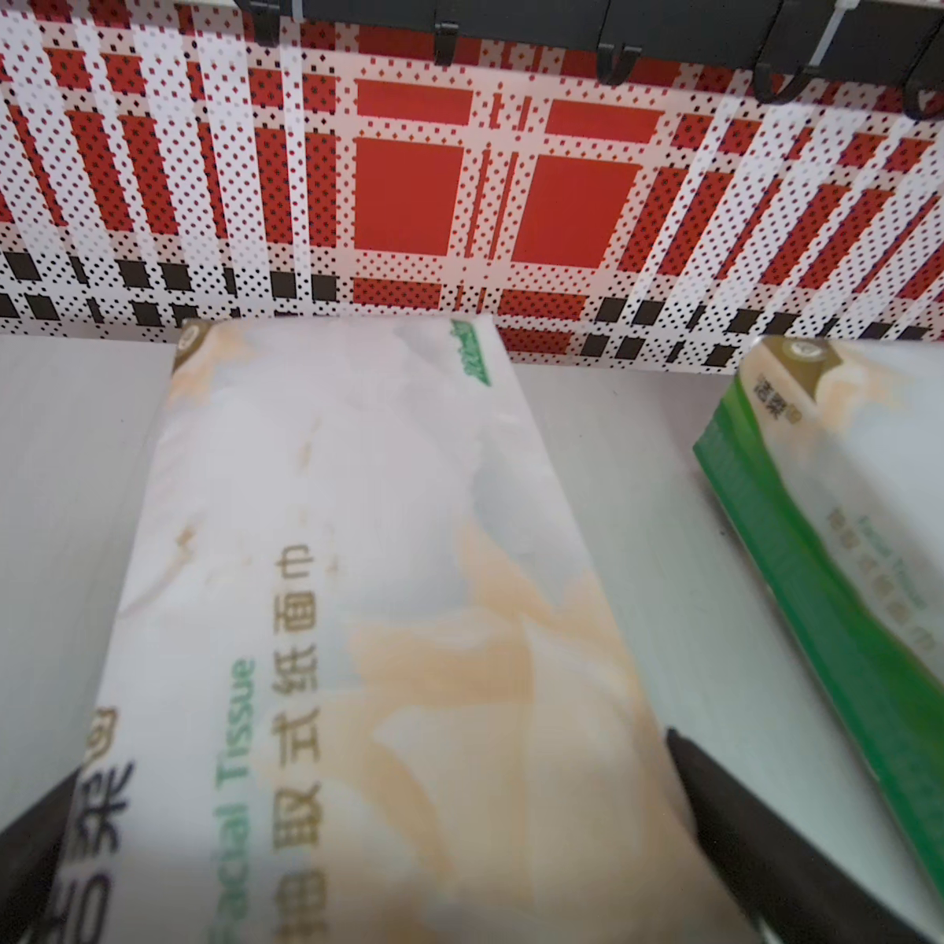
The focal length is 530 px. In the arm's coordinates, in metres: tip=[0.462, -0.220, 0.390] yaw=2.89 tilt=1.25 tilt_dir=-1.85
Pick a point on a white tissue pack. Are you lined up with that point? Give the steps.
White tissue pack: pixel (349, 532)
Going straight down, the gripper lands at: (380, 814)
Gap right in the image ≈ -0.011 m
Gap up in the image ≈ 0.027 m
Image right, in the arm's axes = (cos(yaw), sin(yaw)) = (cos(2.89), sin(2.89)) = (-0.969, 0.249)
Image up, in the arm's axes = (-sin(yaw), cos(yaw)) = (-0.249, -0.969)
Move = gap right · image right + gap up · image up = -0.011 · (-0.969, 0.249) + 0.027 · (-0.249, -0.969) = (0.004, -0.029) m
New position = tip + move = (0.462, -0.220) + (0.004, -0.029) = (0.466, -0.249) m
Length of the move = √(0.004² + (-0.029)²) = 0.029 m
Lined up (within 0.02 m)? 0.029 ≥ 0.02, so no
